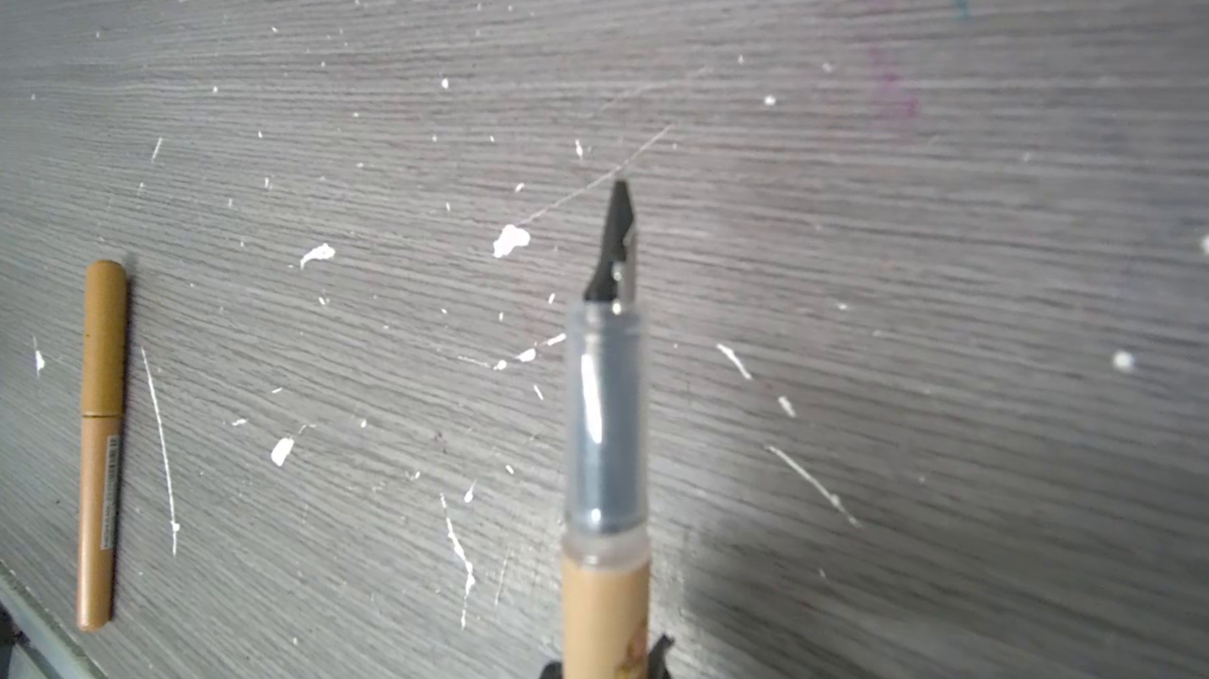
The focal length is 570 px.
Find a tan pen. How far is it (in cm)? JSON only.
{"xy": [107, 279], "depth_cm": 22.5}
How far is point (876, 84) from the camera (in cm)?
10.7
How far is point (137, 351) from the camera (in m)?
0.229
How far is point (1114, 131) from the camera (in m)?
0.091
